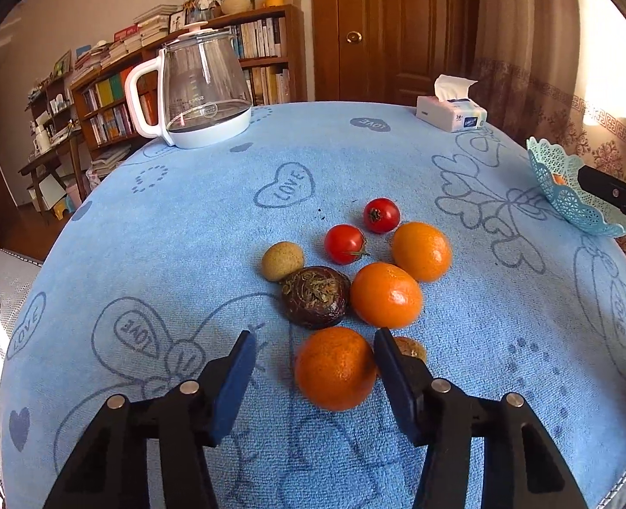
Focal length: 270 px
Taking 9.3 centimeters as the threshold, is the dried stem cap at 316,297 beyond it from the camera? True or false?
True.
The dried stem cap at 316,297 to the tan rough-skinned round fruit at 282,260, how far? A rough figure will do. Answer in a sentence.
The distance separating the dried stem cap at 316,297 and the tan rough-skinned round fruit at 282,260 is roughly 4 centimeters.
What's the z-distance of the tan rough-skinned round fruit at 282,260 from the camera? A rough figure will do. Answer in a sentence.
The tan rough-skinned round fruit at 282,260 is at a depth of 16 centimeters.
the camera and the spot at 472,258 more than 10 centimeters apart? True or false?
True.
Camera distance of the spot at 479,143? A rough figure will do. Answer in a sentence.
Along the camera's viewing axis, the spot at 479,143 is 36 centimeters out.
